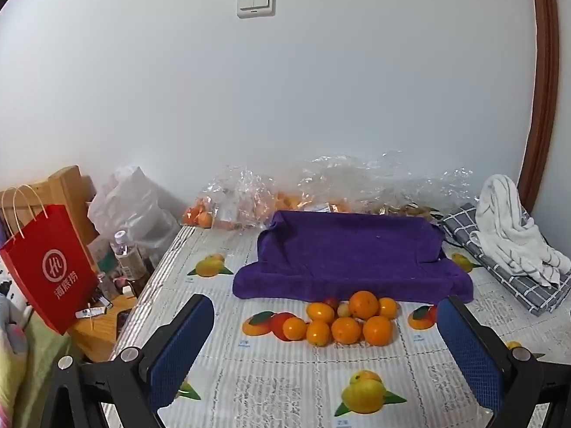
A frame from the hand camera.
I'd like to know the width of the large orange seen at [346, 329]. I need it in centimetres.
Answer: 3.9 cm
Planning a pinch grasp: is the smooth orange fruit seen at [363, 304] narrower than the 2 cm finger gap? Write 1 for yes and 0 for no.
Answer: 0
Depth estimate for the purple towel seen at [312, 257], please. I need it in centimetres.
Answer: 49.3 cm
